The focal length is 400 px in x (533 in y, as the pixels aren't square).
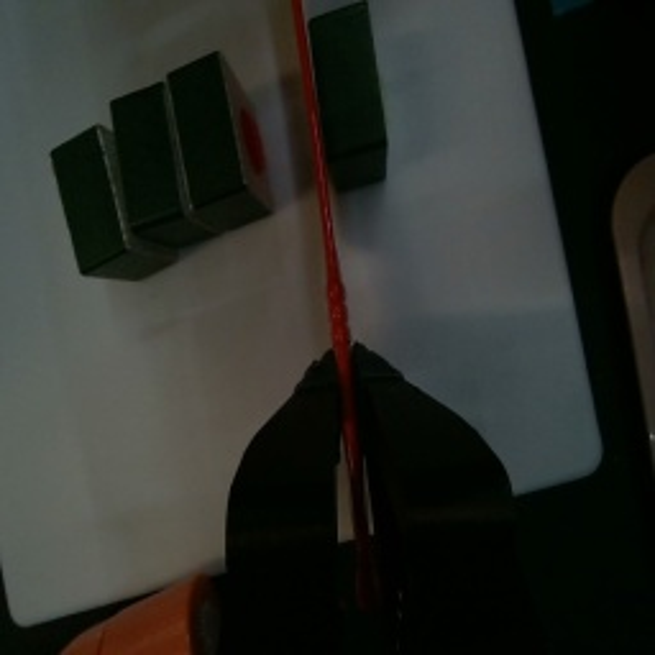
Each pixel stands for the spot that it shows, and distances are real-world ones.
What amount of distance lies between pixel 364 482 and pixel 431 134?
0.368 feet

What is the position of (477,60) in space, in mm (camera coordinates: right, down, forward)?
(60, -82, 163)

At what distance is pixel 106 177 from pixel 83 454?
0.104m

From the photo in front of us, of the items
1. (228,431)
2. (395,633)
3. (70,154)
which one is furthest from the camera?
(228,431)

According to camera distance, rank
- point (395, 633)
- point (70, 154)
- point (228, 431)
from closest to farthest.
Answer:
point (395, 633)
point (70, 154)
point (228, 431)

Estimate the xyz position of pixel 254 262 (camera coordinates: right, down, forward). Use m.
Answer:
(-0.033, -0.022, 0.176)

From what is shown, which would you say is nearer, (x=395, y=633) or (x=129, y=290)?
(x=395, y=633)

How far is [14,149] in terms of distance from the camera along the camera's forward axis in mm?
190

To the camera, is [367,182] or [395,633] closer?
[395,633]

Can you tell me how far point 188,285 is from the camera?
180 mm

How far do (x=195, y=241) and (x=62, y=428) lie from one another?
9.6 cm

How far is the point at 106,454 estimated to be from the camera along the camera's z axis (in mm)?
187

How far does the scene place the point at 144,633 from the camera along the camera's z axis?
153mm

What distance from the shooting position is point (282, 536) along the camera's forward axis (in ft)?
0.231

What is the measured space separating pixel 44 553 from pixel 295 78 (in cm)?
20.5

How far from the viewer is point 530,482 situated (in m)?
0.162

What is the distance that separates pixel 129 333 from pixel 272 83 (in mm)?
107

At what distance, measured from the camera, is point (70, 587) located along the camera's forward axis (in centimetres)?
19.0

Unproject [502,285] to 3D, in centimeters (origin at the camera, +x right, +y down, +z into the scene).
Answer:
(7.1, -1.3, 16.3)

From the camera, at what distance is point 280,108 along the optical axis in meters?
0.173

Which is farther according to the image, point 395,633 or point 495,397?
point 495,397

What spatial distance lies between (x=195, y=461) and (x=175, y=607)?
0.148ft

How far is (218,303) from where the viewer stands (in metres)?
0.179
